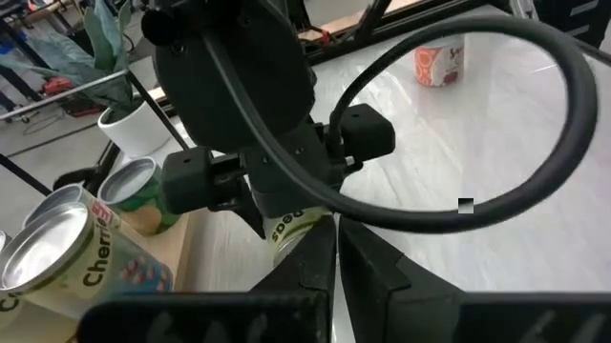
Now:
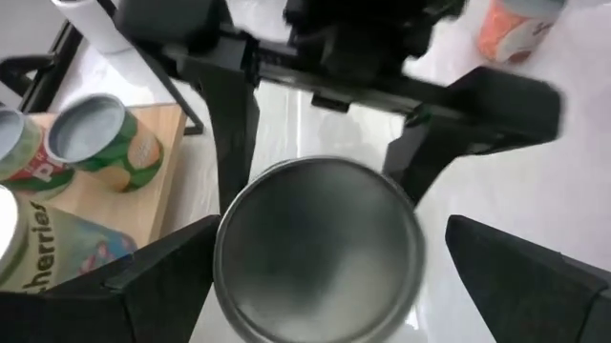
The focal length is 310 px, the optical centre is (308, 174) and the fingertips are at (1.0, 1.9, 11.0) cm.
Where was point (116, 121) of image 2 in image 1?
[149, 173]
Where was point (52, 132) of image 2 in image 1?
[103, 189]
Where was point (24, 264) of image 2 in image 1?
[89, 250]
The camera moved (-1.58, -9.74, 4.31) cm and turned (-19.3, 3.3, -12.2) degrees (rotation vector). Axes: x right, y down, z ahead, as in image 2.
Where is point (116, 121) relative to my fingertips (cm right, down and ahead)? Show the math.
In image 1: (149, 173)
Lens distortion: small
With the camera's turn undone = (149, 173) rotated by (19.3, -3.3, 12.2) degrees = (128, 22)
Parallax in y = 22 - 121 = -99 px
Pixels from centre = 22 - 174 = -152 px
Depth = (focal length · move down - pixels from centre · move ahead) / parallax = (310 · (-9.74) - (-152) · 4.31) / (-99) = (-3019.4 - (-655.12)) / (-99) = -2364.28 / (-99) = 23.9 cm
Right of the camera = (x - centre x) · depth / focal length = (116 - 308) · 23.9 / 310 = -14.8 cm
Down from the camera = (y - centre y) · depth / focal length = (121 - 174) · 23.9 / 310 = -4.1 cm
From the fingertips = (right, down, depth) - fingertips = (-14.8, -4.1, 23.9) - (1.0, 1.9, 11.0) = (-15.8, -6.0, 12.9) cm
If I closed now, would that point be between the fingertips? no
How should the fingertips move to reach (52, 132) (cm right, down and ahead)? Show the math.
In image 1: (103, 189)
Lens distortion: small
With the camera's turn undone = (103, 189) rotated by (19.3, -3.3, 12.2) degrees = (74, 29)
Parallax in y = 29 - 132 = -103 px
Pixels from centre = 29 - 174 = -145 px
Depth = (focal length · move down - pixels from centre · move ahead) / parallax = (310 · (-9.74) - (-145) · 4.31) / (-103) = (-3019.4 - (-624.95)) / (-103) = -2394.45 / (-103) = 23.2 cm
Right of the camera ≈ -19.4 cm
Down from the camera ≈ -3.2 cm
From the fingertips = (right, down, depth) - fingertips = (-19.4, -3.2, 23.2) - (1.0, 1.9, 11.0) = (-20.4, -5.1, 12.2) cm
If I closed now, would that point be between the fingertips? no
